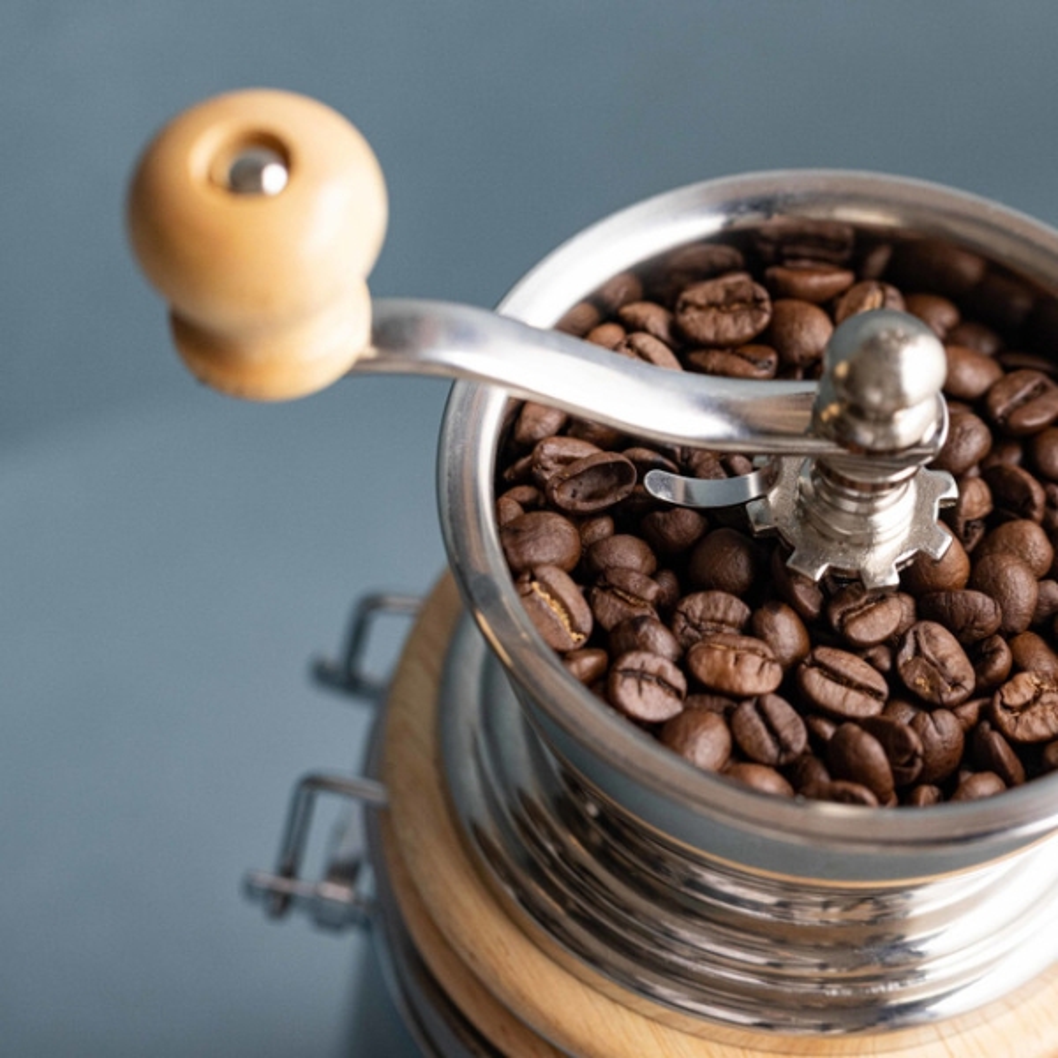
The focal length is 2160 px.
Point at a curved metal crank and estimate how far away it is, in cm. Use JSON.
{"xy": [334, 332], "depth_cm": 21.7}
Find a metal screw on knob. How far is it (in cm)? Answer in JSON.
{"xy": [875, 459], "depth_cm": 24.4}
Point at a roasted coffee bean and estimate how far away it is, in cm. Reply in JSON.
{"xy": [734, 665], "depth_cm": 25.6}
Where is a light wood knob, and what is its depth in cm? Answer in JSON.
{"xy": [260, 238], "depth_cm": 20.3}
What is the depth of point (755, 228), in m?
0.282
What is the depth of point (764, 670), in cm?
25.6
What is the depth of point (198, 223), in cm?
20.3
